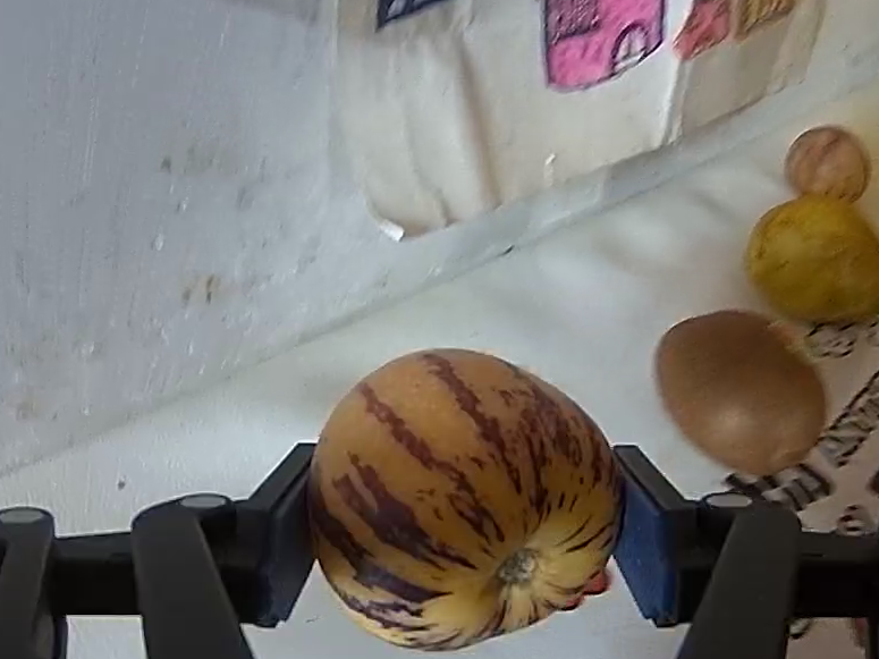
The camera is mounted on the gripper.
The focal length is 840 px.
1. The striped melon: how wide? Round it.
5cm
2. how far is the yellow fruit at (819, 260) from the striped melon at (466, 491) in real life
Round it.
27cm
3. Need the closer of the striped melon and the yellow fruit at (819, 260) to the camera.
The striped melon
